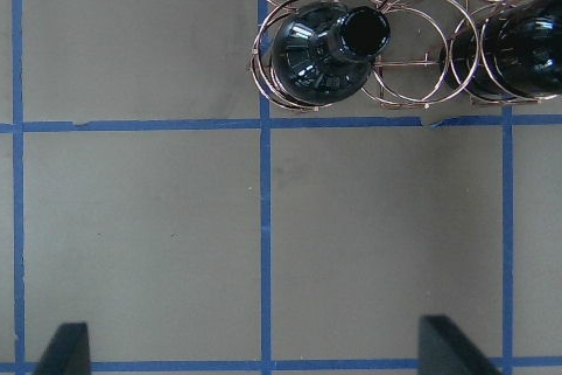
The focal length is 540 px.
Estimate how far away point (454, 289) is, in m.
0.53
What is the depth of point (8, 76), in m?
0.53
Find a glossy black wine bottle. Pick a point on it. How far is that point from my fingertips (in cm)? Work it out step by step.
Where the fingertips would meet: pixel (251, 330), depth: about 16.0 cm
Glossy black wine bottle: pixel (328, 43), depth: about 31.6 cm
Ahead = object depth - fingertip depth = 31.6 - 16.0 = 15.6 cm
Right of the fingertips: about 5.6 cm
Down from the fingertips: about -10.9 cm
Total distance = sqrt(ahead^2 + right^2 + down^2) = sqrt(15.6^2 + 5.6^2 + (-10.9)^2) = 19.8 cm
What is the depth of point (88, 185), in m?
0.53
